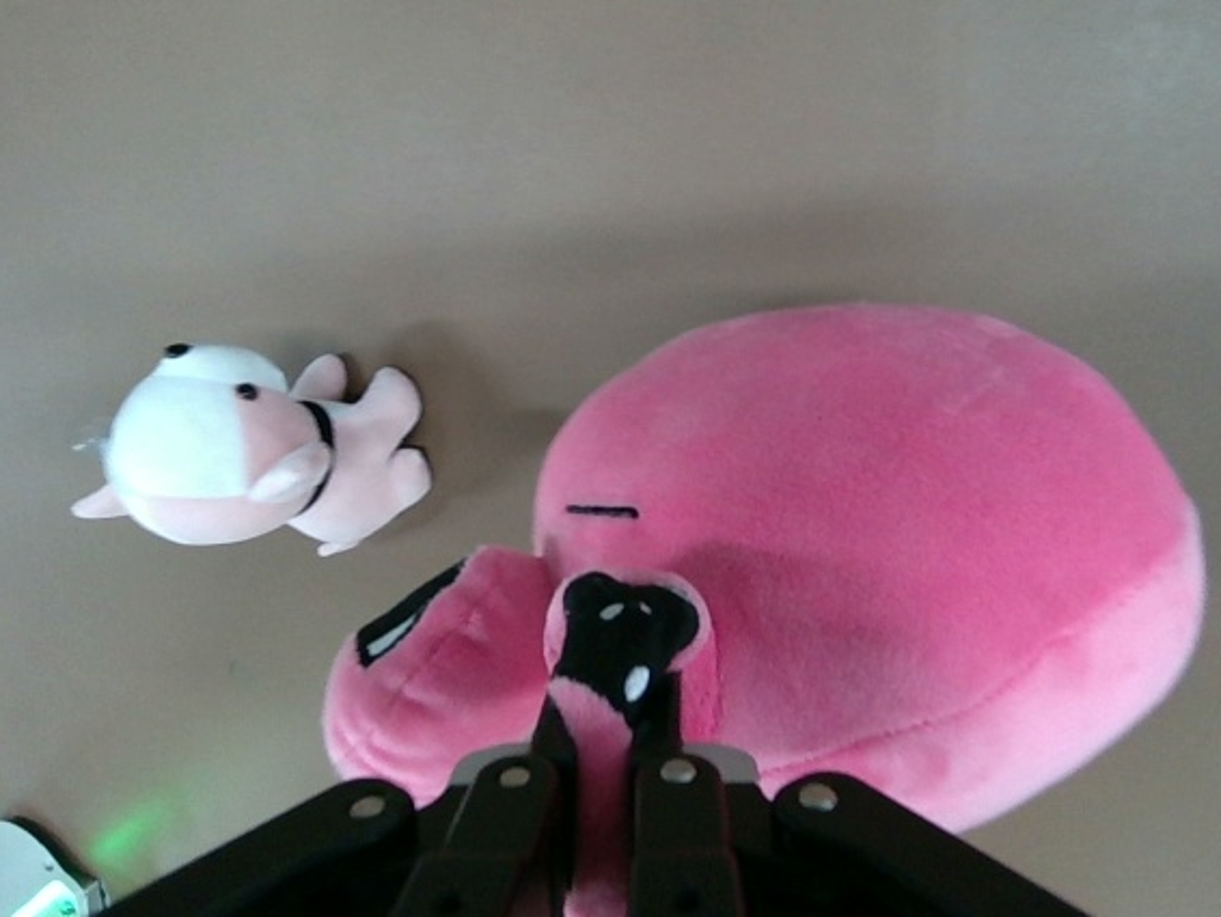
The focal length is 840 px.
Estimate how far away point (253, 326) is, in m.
0.598
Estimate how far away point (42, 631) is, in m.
0.808
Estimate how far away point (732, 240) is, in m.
0.457
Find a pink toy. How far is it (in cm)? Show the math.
Location: (928, 538)
Endpoints: (326, 703), (1180, 492)
Size in the image = sqrt((1180 - 326)**2 + (703 - 492)**2) = 880 px
Actual size ~ 20.0 cm
Distance = focal length * actual size / size in the image = 840 * 20.0 / 880 = 19.1 cm
